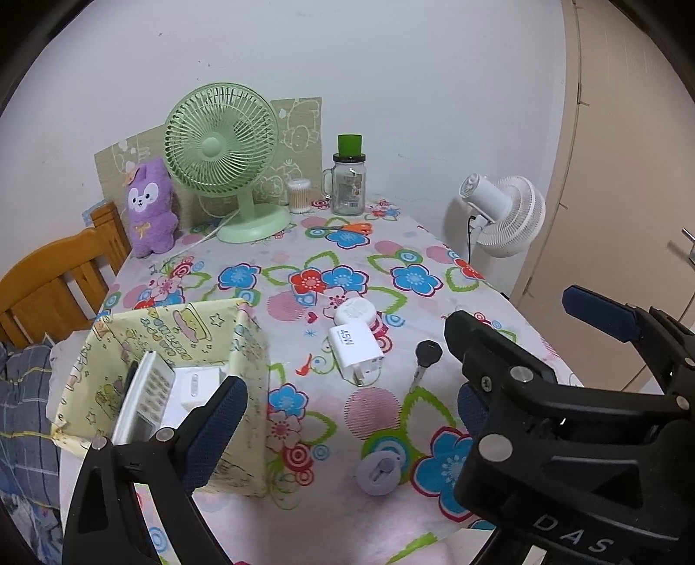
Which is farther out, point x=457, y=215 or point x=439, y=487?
point x=457, y=215
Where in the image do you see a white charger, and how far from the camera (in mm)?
x=354, y=347, 281 mm
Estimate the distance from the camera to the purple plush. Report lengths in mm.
436 mm
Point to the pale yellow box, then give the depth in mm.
x=182, y=330, 232 mm
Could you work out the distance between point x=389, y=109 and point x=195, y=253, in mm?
609 mm
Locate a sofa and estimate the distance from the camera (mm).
no sofa in view
